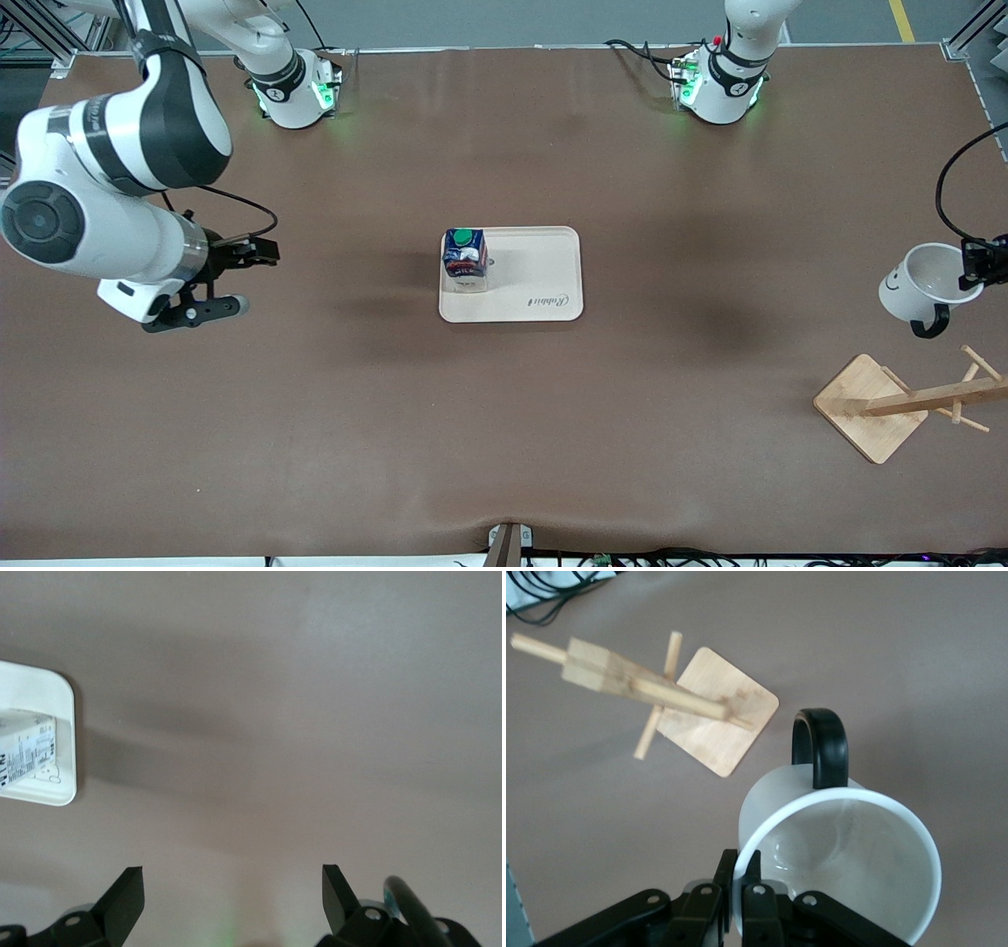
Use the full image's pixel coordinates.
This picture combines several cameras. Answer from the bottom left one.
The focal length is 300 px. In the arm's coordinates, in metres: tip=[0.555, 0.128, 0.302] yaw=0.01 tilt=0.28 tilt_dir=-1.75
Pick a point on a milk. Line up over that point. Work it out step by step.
Milk: pixel (28, 746)
Spot straight below the gripper: (254, 723)
Error right in the image ≈ -0.297 m
Error up in the image ≈ -0.013 m
Image right, in the arm's axes = (cos(yaw), sin(yaw)) = (cos(0.01), sin(0.01)) = (1.000, 0.010)
Image up, in the arm's axes = (-sin(yaw), cos(yaw)) = (-0.010, 1.000)
Move = error right * image right + error up * image up = -0.297 * (1.000, 0.010) + (-0.013) * (-0.010, 1.000) = (-0.297, -0.016) m
Target = tip + move = (0.555, 0.128) + (-0.297, -0.016) = (0.258, 0.112) m
Length of the move = sqrt((-0.297)^2 + (-0.016)^2) = 0.297 m
Already lined up (within 0.02 m)? 0.297 >= 0.02, so no
